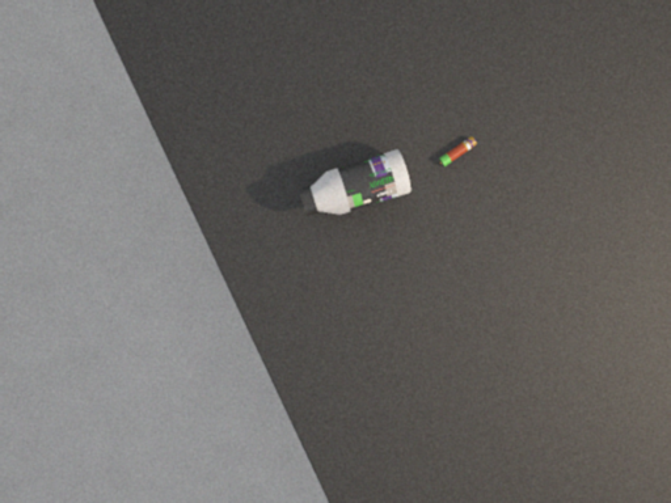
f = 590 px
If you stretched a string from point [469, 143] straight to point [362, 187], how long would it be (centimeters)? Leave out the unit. 13.7
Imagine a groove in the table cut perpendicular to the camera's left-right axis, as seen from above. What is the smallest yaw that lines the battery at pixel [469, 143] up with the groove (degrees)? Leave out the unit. 56
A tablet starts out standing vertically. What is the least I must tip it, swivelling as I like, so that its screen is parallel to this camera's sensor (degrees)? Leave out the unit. 88
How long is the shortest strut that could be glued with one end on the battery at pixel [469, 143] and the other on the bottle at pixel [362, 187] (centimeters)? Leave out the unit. 4.4
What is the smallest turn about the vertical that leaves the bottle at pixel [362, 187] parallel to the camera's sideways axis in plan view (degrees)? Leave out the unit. 18
